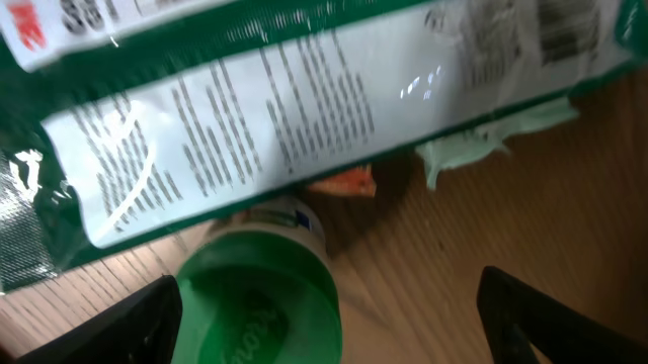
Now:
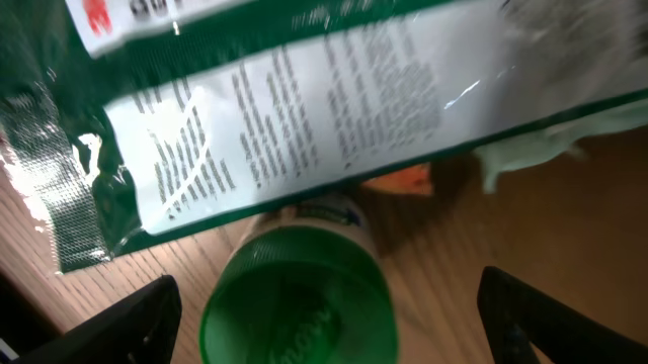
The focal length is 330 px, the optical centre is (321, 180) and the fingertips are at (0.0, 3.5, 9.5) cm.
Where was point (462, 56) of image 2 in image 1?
[391, 65]
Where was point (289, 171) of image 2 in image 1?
[233, 178]
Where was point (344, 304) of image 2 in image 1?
[289, 303]
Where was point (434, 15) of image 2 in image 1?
[364, 28]
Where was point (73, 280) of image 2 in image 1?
[22, 300]
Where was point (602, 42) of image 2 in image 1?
[516, 50]
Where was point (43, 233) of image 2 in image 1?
out of view
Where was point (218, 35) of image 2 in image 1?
[155, 50]
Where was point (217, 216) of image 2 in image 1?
[165, 226]
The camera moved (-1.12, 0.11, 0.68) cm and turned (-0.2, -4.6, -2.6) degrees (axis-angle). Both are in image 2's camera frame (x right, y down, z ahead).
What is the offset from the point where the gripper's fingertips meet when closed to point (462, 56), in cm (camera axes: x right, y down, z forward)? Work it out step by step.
Same point in image 1: (391, 65)
Lens distortion: small
With the camera's turn undone = (391, 65) rotated by (0.2, 4.6, 2.6) degrees = (425, 65)
Shift in x = 425 - 462 = -37 px
Pixels from centre = 425 - 321 = 104 px
Depth = (focal length * move right - pixels from centre * move ahead) / shift = (330 * (-1.12) - 104 * 0.68) / (-37) = (-369.6 - 70.72) / (-37) = -440.32 / (-37) = 11.9 cm
Right of the camera = (x - centre x) * depth / focal length = (462 - 321) * 11.9 / 330 = 5.1 cm
Down from the camera = (y - centre y) * depth / focal length = (56 - 180) * 11.9 / 330 = -4.5 cm
From the fingertips = (right, down, depth) - fingertips = (5.1, -4.5, 11.9) - (0.0, 3.5, 9.5) = (5.1, -8.0, 2.4) cm
Between the fingers? no
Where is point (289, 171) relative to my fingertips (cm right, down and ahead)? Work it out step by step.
Same point in image 1: (233, 178)
Lens distortion: small
With the camera's turn undone = (233, 178) rotated by (0.2, 4.6, 2.6) degrees = (261, 174)
Shift in x = 261 - 289 = -28 px
Pixels from centre = 261 - 321 = -60 px
Depth = (focal length * move right - pixels from centre * move ahead) / shift = (330 * (-1.12) - (-60) * 0.68) / (-28) = (-369.6 - (-40.8)) / (-28) = -328.8 / (-28) = 11.7 cm
Right of the camera = (x - centre x) * depth / focal length = (289 - 321) * 11.7 / 330 = -1.1 cm
Down from the camera = (y - centre y) * depth / focal length = (171 - 180) * 11.7 / 330 = -0.3 cm
From the fingertips = (right, down, depth) - fingertips = (-1.1, -0.3, 11.7) - (0.0, 3.5, 9.5) = (-1.1, -3.8, 2.2) cm
Between the fingers? no
